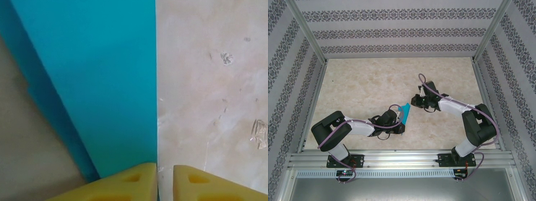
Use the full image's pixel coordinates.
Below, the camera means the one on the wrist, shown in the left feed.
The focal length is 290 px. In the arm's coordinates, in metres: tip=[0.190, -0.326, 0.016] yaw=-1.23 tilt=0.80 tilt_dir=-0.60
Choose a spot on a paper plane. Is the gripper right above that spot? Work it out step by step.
Paper plane: pixel (80, 28)
Spot straight below the gripper: (155, 173)
Offset right in the image ≈ -0.027 m
Offset up in the image ≈ 0.048 m
Image right, in the arm's axes = (cos(yaw), sin(yaw)) = (cos(-1.23), sin(-1.23)) = (0.334, -0.942)
Image up, in the arm's axes = (-sin(yaw), cos(yaw)) = (0.942, 0.334)
Move = offset right × image right + offset up × image up = -0.027 × (0.334, -0.942) + 0.048 × (0.942, 0.334) = (0.036, 0.041) m
Goal = tip + move = (0.190, -0.326) + (0.036, 0.041) = (0.226, -0.285) m
Length of the move = √(0.036² + 0.041²) = 0.055 m
Lined up (within 0.02 m)? 0.055 ≥ 0.02, so no
